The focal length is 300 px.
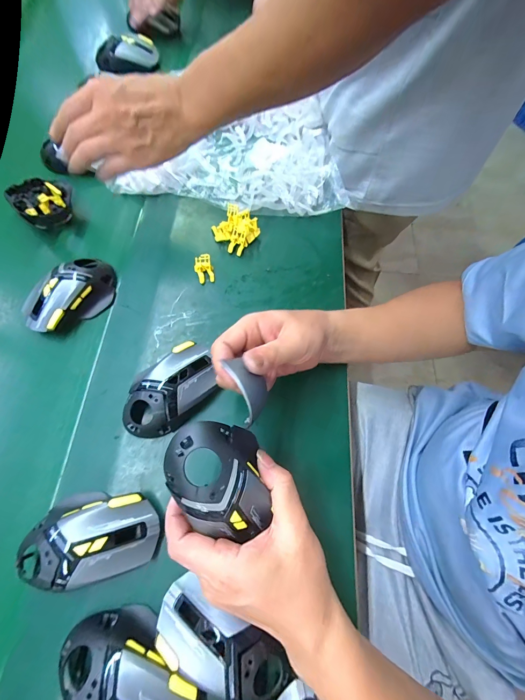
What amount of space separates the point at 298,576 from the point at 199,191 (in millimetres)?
473

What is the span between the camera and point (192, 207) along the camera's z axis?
1.495 ft

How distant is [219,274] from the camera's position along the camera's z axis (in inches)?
16.17

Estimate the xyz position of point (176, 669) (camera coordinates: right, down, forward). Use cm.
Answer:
(-6.6, 24.6, 23.3)

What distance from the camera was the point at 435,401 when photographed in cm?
45.6

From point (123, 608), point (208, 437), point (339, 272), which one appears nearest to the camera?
point (208, 437)

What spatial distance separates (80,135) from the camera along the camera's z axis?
32.3cm

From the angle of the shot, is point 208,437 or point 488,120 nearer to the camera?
point 208,437

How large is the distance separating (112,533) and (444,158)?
1.884 ft

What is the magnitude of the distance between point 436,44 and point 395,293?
1.068 metres

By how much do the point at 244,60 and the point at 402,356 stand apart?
1.085 feet

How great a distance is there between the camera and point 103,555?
0.255 meters

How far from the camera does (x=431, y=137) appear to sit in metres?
0.380

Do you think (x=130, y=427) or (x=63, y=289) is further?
(x=63, y=289)

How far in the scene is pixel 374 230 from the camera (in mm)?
517

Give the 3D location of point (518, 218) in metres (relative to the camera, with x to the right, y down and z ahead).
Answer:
(1.190, -0.612, 1.401)

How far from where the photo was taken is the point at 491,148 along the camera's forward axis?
1.334 feet

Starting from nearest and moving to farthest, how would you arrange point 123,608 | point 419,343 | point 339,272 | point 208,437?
point 208,437
point 123,608
point 419,343
point 339,272

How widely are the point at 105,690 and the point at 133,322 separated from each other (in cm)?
32.5

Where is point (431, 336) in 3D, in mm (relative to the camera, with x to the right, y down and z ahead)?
(200, -16, 357)

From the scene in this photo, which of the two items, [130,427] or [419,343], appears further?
[419,343]

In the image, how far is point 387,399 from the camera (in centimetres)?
45.9

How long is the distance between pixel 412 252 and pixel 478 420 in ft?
3.529
